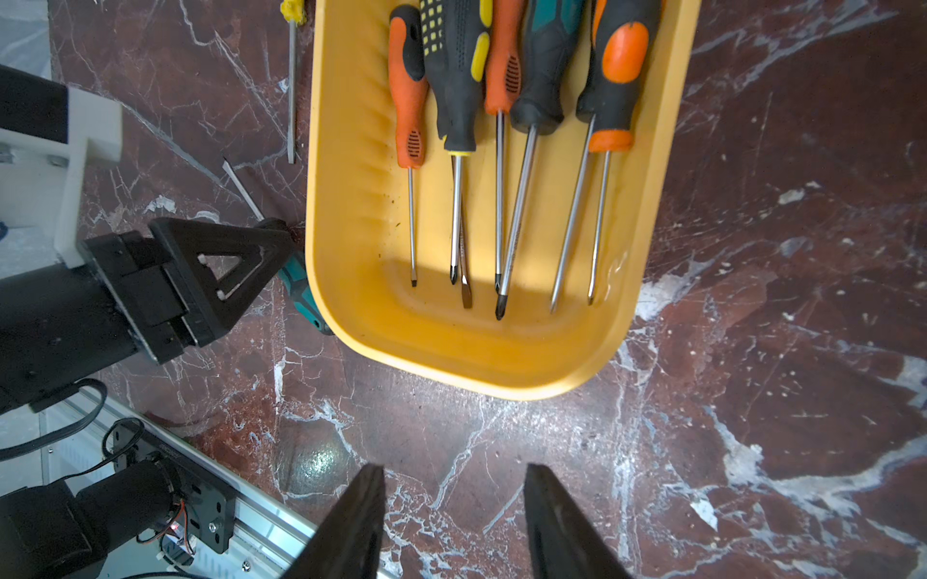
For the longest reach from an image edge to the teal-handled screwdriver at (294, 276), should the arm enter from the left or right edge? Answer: right
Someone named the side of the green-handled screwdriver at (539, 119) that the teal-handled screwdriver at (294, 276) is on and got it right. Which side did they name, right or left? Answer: left
